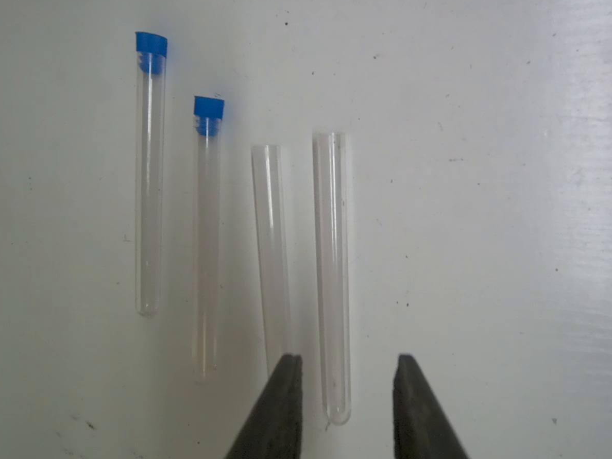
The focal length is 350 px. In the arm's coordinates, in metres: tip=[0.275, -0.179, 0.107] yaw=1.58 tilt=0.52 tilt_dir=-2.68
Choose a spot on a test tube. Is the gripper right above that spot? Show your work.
Test tube: at (151, 44)
Where the gripper would land: (390, 276)
Gap right in the image ~ -0.138 m
Gap up in the image ~ 0.124 m
Image right, in the arm's axes = (cos(yaw), sin(yaw)) = (cos(1.58), sin(1.58)) = (-0.009, 1.000)
Image up, in the arm's axes = (-sin(yaw), cos(yaw)) = (-1.000, -0.009)
Move = gap right * image right + gap up * image up = -0.138 * (-0.009, 1.000) + 0.124 * (-1.000, -0.009) = (-0.123, -0.139) m
Goal = tip + move = (0.275, -0.179) + (-0.123, -0.139) = (0.152, -0.318) m
Distance to move = sqrt((-0.123)**2 + (-0.139)**2) = 0.186 m
Lined up (within 0.02 m)? 0.186 >= 0.02, so no
